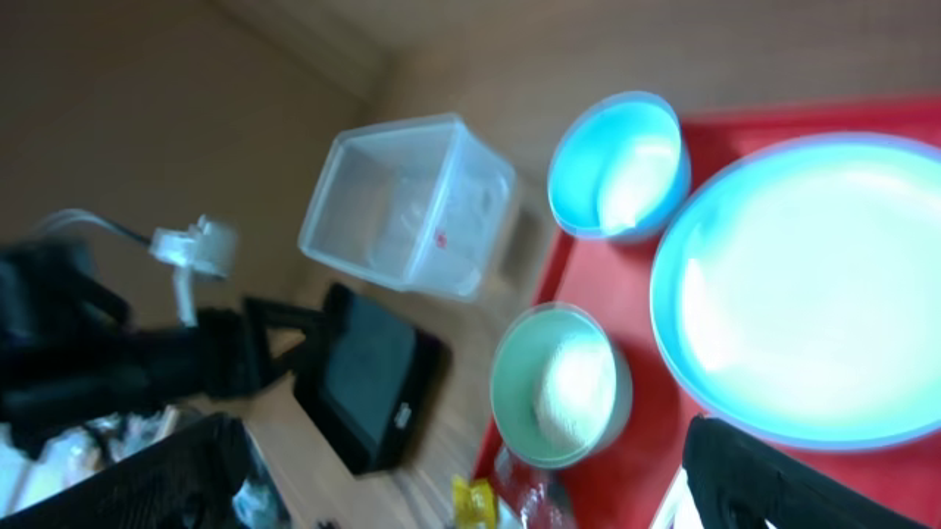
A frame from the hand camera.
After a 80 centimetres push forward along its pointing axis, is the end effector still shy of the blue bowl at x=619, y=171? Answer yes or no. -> no
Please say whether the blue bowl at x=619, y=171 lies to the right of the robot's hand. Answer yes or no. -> yes
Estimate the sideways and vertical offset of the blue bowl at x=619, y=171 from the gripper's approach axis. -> right: 13.6 centimetres, down: 3.2 centimetres
